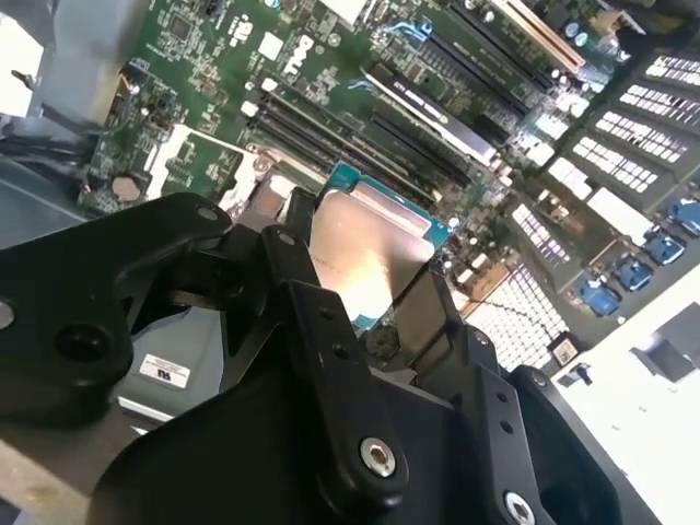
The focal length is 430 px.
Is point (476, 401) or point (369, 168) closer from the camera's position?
point (476, 401)

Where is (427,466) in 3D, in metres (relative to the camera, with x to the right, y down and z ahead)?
(0.013, 0.035, 0.073)

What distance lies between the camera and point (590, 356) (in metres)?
0.227

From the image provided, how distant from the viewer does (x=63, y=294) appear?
6.6 cm

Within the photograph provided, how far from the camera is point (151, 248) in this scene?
0.084 metres

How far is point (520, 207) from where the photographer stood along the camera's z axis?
1.077 ft

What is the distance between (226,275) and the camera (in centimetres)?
10.6

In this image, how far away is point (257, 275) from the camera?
105 mm

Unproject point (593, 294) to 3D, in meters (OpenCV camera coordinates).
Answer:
(0.139, 0.019, 0.244)

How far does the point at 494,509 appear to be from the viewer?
6.3 centimetres

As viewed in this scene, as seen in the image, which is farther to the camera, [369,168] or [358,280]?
[369,168]

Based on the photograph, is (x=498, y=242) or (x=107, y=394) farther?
(x=498, y=242)

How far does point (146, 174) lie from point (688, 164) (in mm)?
346

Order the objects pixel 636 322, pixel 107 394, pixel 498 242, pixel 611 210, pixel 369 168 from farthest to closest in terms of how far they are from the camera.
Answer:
pixel 498 242 > pixel 369 168 > pixel 611 210 > pixel 636 322 > pixel 107 394

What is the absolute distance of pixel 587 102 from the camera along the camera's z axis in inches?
11.85

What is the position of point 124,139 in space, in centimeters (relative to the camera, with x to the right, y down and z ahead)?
(-16.4, -8.9, 31.2)

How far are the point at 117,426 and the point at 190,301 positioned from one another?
4.2 cm

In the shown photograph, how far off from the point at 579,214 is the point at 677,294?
82 mm

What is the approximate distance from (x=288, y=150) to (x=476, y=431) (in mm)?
272

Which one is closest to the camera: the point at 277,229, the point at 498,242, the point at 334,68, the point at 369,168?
the point at 277,229

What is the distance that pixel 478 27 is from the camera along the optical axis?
27.5 cm

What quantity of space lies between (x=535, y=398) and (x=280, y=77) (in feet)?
0.859

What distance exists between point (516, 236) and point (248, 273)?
0.271 metres
